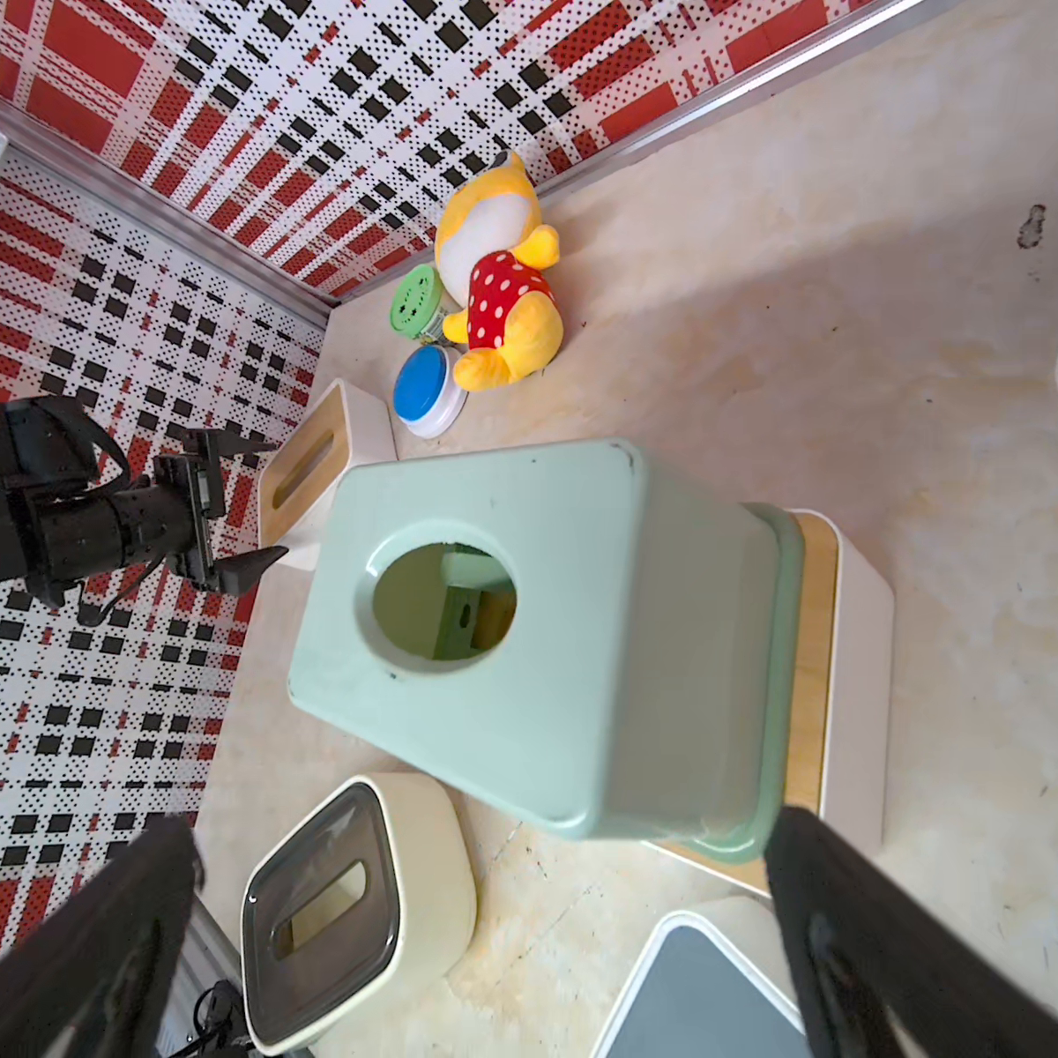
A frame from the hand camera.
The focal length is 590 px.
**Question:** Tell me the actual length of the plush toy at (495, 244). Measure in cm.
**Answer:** 16.4 centimeters

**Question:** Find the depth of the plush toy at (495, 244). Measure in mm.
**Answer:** 483 millimeters

